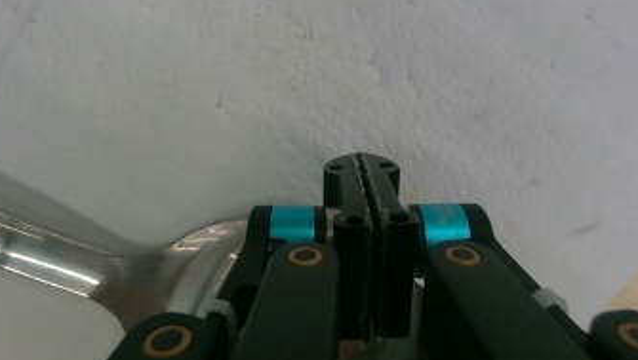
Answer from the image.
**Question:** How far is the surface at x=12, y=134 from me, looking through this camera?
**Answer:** 5.1 inches

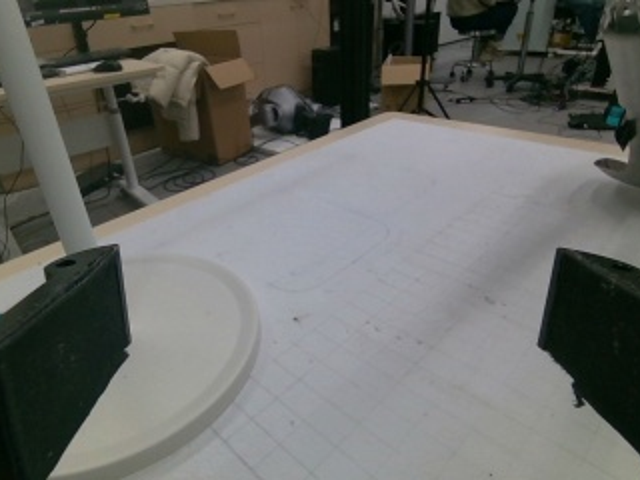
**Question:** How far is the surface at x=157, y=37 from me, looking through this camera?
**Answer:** 97.6 inches

